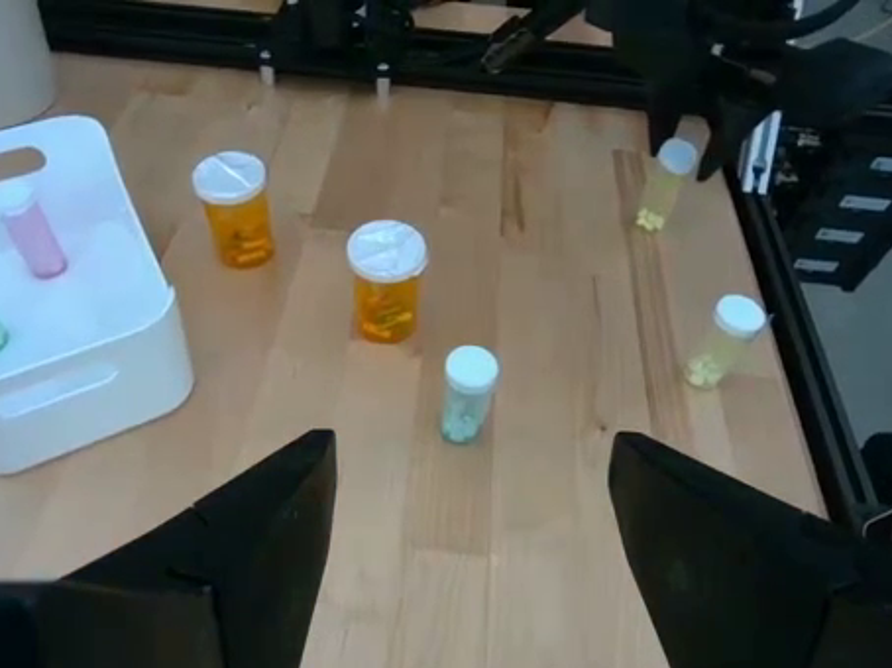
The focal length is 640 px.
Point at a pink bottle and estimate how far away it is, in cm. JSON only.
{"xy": [8, 197], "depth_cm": 37.8}
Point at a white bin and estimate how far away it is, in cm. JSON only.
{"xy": [87, 374], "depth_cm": 30.9}
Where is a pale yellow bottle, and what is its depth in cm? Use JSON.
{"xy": [737, 313], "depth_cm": 35.7}
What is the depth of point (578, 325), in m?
0.428
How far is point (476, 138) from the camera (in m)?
0.550
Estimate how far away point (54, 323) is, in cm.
40.0
